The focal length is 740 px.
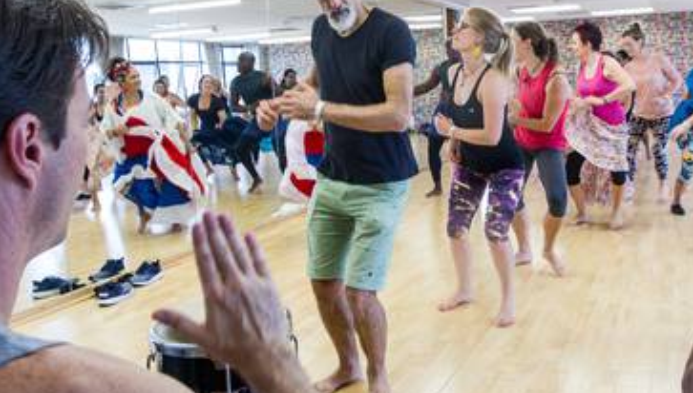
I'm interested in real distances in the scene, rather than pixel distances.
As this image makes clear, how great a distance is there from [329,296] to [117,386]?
212cm

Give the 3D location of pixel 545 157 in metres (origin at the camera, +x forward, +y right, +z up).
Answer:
(4.17, 1.14, 0.23)

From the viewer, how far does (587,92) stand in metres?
5.31

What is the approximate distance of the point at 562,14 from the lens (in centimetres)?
1580

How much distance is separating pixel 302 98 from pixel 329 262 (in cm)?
61

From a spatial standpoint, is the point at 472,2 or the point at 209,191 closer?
the point at 209,191

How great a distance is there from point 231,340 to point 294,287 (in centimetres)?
369

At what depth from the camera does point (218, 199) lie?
7387 millimetres

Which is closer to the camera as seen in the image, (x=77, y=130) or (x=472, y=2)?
(x=77, y=130)

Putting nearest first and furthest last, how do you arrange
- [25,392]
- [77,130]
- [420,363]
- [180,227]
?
[25,392] < [77,130] < [420,363] < [180,227]

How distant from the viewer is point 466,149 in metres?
3.53

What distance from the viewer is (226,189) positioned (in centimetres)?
769

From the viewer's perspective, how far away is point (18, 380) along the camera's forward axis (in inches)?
25.6

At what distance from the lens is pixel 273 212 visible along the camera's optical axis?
280 inches

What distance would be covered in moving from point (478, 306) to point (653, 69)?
3.28 meters

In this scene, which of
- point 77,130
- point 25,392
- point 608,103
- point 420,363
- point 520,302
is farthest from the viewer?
point 608,103

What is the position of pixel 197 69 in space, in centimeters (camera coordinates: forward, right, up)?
(656, -124, 107)

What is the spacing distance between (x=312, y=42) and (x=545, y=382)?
1.58m

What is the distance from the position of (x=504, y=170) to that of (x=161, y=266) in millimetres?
2761

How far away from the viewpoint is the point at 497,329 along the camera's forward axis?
137 inches

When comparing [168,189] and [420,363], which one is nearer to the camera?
[420,363]

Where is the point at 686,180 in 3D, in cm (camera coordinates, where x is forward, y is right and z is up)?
(608, 292, 15)

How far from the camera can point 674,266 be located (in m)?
4.39
